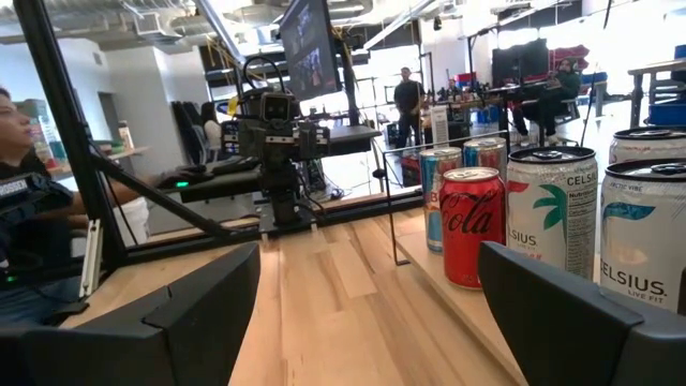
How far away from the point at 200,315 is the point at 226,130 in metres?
0.538

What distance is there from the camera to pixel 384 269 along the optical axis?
21.23 inches

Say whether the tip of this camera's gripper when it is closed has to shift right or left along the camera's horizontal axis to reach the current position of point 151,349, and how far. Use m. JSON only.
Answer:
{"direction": "left", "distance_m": 0.040}

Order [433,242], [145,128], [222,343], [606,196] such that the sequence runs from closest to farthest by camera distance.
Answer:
[222,343] → [606,196] → [433,242] → [145,128]

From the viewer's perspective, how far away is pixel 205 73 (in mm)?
4861

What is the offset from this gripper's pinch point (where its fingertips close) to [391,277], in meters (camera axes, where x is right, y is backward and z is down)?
(0.067, -0.405, 0.103)

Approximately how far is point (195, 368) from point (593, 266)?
28.5 cm

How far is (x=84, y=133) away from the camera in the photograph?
0.651 metres

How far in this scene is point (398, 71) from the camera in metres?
4.837

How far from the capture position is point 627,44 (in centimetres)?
371.9

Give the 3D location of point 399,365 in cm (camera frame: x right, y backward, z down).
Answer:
(5.9, -34.4, 17.0)

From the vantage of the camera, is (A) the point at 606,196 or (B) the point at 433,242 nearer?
(A) the point at 606,196

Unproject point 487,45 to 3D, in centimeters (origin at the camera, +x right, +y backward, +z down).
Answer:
(201.3, -469.2, -204.2)

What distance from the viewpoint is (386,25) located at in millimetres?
4815

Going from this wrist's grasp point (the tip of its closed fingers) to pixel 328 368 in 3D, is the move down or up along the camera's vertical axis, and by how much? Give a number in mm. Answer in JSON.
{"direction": "down", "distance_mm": 159}

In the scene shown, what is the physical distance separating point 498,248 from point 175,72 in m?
5.446

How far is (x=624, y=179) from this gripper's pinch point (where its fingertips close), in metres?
0.158

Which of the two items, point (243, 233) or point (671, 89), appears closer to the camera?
point (243, 233)

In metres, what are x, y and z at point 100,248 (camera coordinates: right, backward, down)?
(-0.468, -0.670, 0.104)

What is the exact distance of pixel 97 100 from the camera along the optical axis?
4339 mm

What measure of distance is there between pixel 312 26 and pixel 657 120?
3915 millimetres

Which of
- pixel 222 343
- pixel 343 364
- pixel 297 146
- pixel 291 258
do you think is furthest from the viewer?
pixel 291 258

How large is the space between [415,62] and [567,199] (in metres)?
5.073

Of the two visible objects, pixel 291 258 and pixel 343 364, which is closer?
pixel 343 364

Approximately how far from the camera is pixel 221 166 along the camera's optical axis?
1.303 m

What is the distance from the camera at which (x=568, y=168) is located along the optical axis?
22.4 centimetres

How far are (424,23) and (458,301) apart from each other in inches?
200.18
